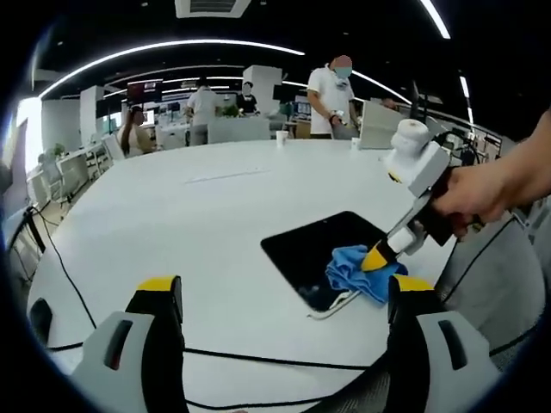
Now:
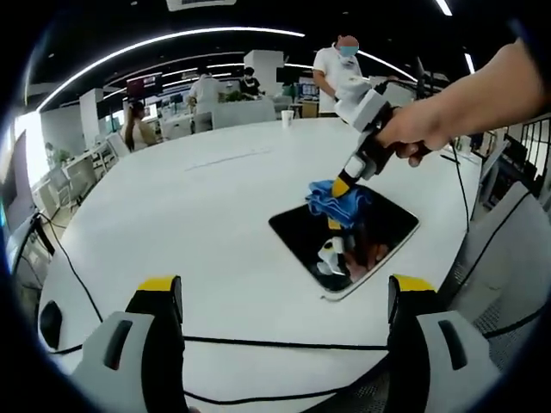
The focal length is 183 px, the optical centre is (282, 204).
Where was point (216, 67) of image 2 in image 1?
[215, 79]
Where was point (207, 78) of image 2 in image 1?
[205, 90]
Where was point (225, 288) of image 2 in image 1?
[216, 304]
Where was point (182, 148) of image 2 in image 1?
[177, 160]
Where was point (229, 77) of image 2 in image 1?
[227, 90]
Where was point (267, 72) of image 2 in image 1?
[264, 89]
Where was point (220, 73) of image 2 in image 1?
[219, 85]
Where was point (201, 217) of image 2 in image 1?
[194, 233]
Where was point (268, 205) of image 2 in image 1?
[261, 227]
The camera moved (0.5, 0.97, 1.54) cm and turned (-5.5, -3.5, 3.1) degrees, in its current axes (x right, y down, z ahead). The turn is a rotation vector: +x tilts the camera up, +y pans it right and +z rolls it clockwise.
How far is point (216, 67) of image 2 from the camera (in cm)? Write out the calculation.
Same point in image 1: (215, 79)
Lens distortion: too large to triangulate
Depth by eye ≈ 422.4 cm
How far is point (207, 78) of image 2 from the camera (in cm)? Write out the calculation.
Same point in image 1: (205, 90)
Lens distortion: too large to triangulate
Depth by eye ≈ 188.2 cm
